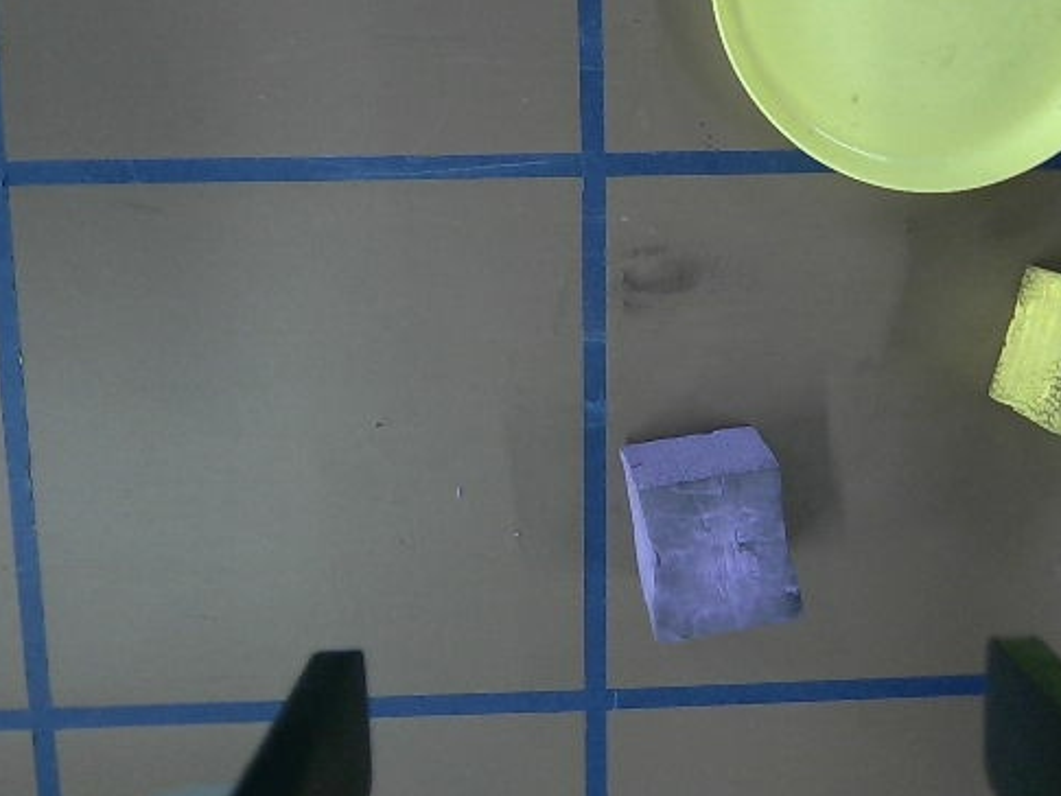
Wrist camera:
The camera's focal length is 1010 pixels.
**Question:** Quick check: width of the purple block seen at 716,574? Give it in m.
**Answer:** 0.056

